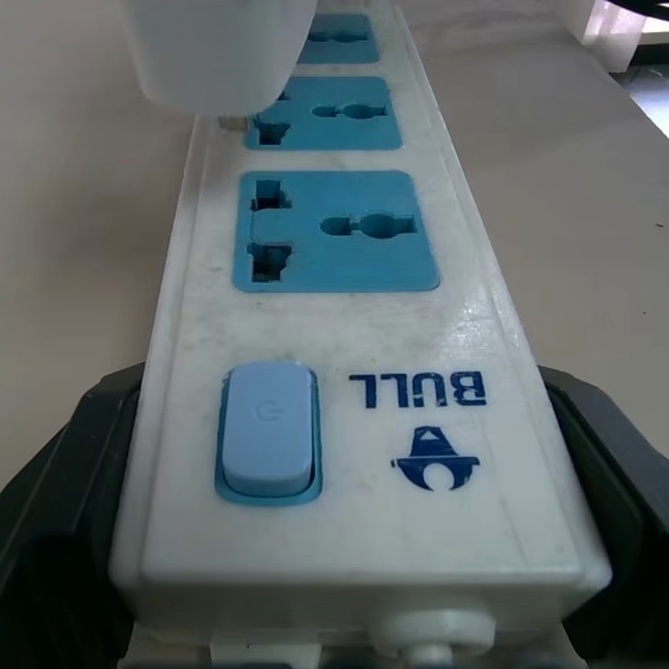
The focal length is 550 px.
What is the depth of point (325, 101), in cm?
11.7
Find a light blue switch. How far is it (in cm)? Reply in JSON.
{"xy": [268, 435], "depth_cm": 6.5}
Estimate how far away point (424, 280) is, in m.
0.084
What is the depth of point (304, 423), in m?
0.066
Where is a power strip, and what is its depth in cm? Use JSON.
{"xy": [445, 533], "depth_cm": 6.0}
